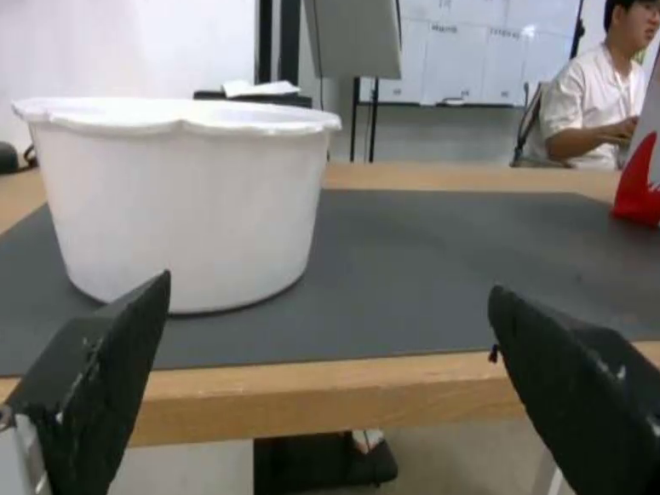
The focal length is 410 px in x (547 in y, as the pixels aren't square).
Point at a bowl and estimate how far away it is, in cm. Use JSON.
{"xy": [180, 202], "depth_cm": 23.6}
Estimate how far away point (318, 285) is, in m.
0.324
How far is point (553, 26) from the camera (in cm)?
288.4
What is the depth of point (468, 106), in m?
2.929
